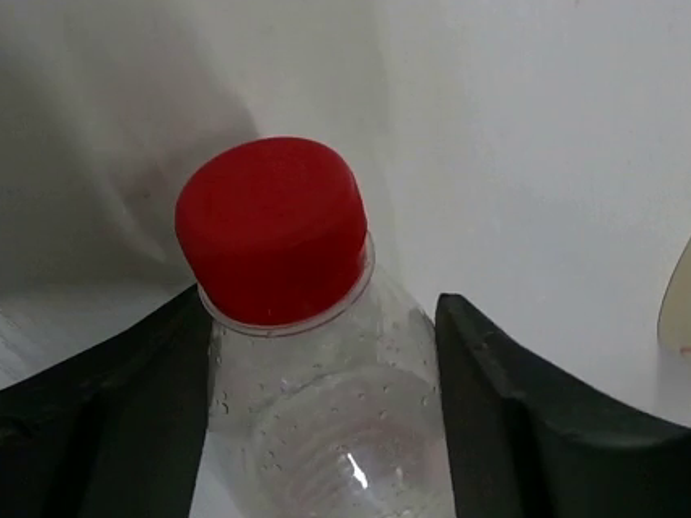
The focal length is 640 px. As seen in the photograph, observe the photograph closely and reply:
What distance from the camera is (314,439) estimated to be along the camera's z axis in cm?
12.9

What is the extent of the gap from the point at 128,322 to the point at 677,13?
0.669 ft

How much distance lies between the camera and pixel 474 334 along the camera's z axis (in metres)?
0.112

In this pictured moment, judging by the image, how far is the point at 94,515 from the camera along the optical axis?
0.080 meters

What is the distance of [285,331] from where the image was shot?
4.81 inches

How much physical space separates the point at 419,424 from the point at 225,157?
0.069 metres

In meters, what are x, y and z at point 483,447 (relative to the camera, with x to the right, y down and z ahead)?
(0.021, 0.028, 0.096)

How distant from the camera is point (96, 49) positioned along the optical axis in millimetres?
110

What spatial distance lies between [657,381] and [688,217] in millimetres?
182

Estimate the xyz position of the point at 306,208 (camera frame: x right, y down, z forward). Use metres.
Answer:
(-0.007, -0.009, 0.111)

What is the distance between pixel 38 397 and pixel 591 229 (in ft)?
0.761

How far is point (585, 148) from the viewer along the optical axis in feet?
0.741

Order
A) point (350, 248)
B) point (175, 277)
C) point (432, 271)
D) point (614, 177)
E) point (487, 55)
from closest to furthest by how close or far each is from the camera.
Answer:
1. point (350, 248)
2. point (175, 277)
3. point (487, 55)
4. point (432, 271)
5. point (614, 177)

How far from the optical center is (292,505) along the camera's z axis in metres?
0.132

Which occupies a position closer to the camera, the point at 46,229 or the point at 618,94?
the point at 46,229

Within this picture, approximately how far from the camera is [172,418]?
11.2 centimetres

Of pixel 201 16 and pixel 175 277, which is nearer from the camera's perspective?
pixel 201 16

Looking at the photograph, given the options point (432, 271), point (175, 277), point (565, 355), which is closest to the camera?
point (175, 277)

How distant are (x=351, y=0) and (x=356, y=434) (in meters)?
0.092

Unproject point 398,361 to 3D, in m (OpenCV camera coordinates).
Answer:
(0.011, 0.022, 0.136)

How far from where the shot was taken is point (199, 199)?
11.2 cm

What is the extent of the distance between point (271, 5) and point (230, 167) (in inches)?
1.41

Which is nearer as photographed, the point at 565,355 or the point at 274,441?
the point at 274,441
